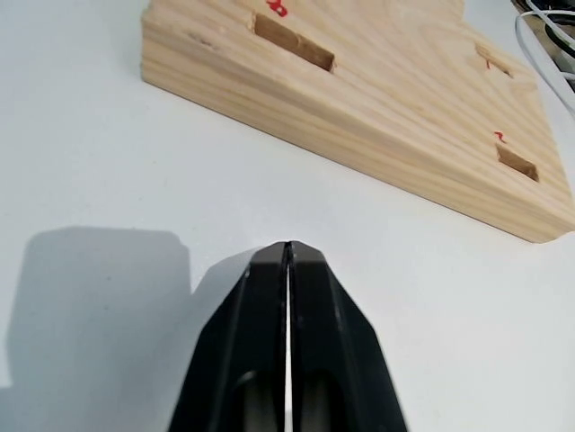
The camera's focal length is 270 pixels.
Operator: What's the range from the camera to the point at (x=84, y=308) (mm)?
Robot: 82mm
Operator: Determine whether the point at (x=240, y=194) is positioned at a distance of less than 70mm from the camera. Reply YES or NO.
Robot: NO
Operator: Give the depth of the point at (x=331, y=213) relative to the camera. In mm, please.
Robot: 125mm
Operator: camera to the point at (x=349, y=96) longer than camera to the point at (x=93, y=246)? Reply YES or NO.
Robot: YES
